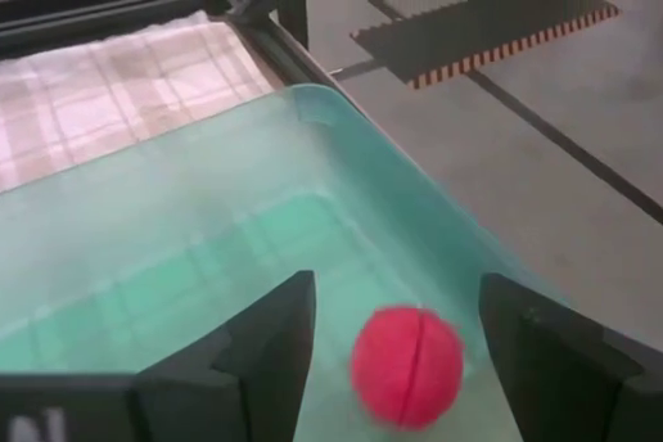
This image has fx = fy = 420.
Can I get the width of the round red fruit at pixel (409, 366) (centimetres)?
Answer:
approximately 4.4 cm
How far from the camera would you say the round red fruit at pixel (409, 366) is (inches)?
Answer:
approximately 6.0 in
